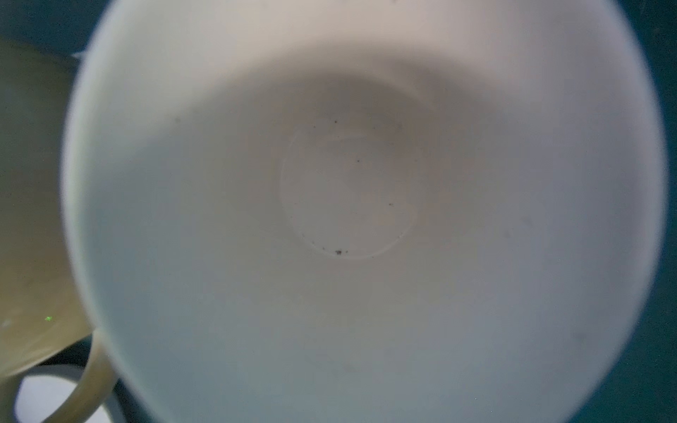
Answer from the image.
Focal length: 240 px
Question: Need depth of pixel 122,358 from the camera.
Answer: 2.2 in

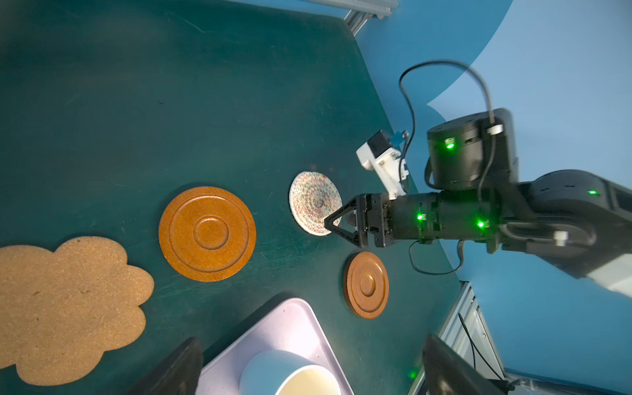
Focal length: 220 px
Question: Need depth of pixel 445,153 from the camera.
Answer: 8.3 in

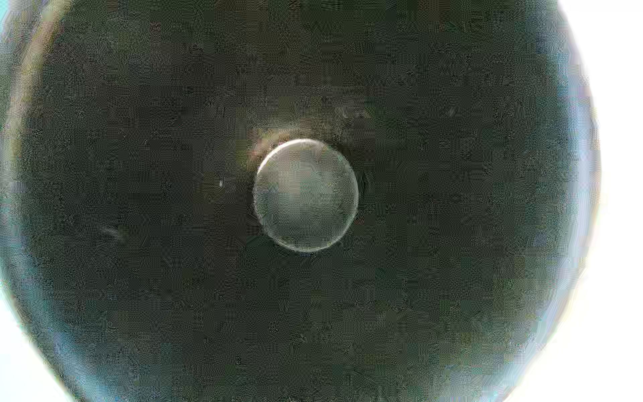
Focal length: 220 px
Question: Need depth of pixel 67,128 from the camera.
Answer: 2.4 in

